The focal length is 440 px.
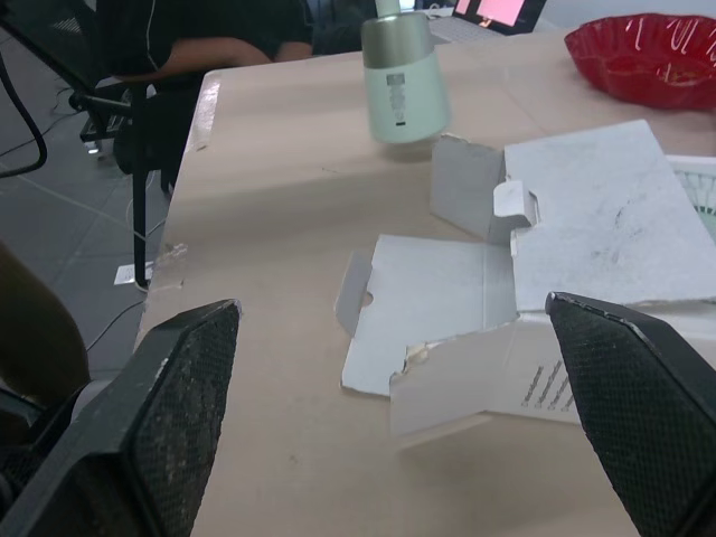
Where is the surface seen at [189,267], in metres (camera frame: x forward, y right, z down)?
(0.349, -0.137, -0.001)

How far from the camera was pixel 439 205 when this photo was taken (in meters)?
0.36

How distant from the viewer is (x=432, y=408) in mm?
223

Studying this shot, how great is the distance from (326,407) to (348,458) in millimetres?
33

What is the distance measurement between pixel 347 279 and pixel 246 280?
7.8cm

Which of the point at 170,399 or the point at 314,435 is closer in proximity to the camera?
the point at 170,399

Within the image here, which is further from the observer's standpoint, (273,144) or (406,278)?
(273,144)

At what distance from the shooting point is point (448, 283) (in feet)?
1.04

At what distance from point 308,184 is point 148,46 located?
68.8 cm

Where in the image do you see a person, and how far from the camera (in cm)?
[201, 45], 90.7 cm

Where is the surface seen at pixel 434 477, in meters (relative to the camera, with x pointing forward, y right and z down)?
(0.222, 0.038, 0.106)

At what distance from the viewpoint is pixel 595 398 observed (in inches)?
3.26

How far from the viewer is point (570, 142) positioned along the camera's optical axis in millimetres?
270

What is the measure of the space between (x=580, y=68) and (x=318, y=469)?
0.53 metres

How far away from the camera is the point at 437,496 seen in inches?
8.45

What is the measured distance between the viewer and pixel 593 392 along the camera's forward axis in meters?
0.08

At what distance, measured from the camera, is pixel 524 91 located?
0.54 metres

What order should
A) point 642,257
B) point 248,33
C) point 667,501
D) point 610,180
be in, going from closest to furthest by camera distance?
point 667,501
point 642,257
point 610,180
point 248,33
